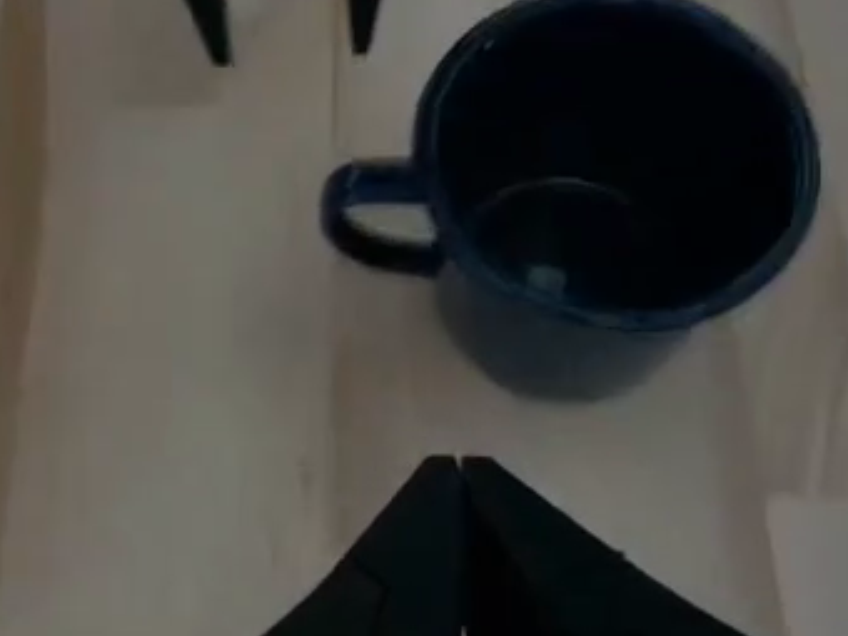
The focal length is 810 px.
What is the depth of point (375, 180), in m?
0.231
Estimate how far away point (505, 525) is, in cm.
8.3
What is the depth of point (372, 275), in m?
0.291
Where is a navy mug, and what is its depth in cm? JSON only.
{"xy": [609, 170], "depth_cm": 27.3}
